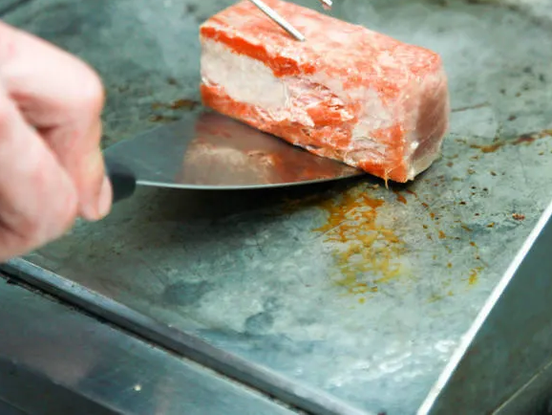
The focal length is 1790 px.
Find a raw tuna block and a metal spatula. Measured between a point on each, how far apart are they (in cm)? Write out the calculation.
Raw tuna block: at (328, 87), depth ~ 74.8 cm
Metal spatula: at (214, 159), depth ~ 74.6 cm
Offset across the image ~ 5.6 cm
Depth offset = 74.8 - 74.6 = 0.2 cm
Total distance = sqrt(offset across the image**2 + depth offset**2) = sqrt(5.6**2 + 0.2**2) = 5.6 cm
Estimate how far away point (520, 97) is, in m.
0.802
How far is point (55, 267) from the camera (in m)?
0.708
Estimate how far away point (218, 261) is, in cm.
71.4
